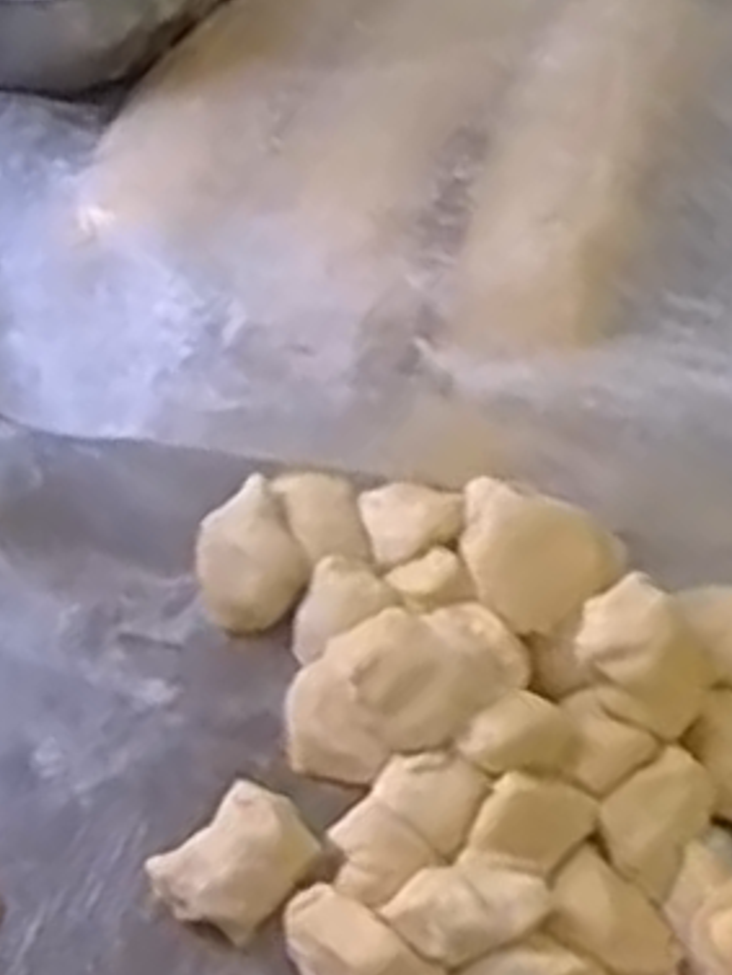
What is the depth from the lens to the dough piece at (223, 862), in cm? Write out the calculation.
Edges: (173, 916), (296, 808)
Real size across the line of sight ≈ 5.3 cm
Size in pixels = √((296 - 173)² + (916 - 808)²) = 164 px
Focal length ≈ 1550 px
Distance from the camera = focal length · real size / size in pixels = 1550 · 5.3 / 164 = 50.1 cm
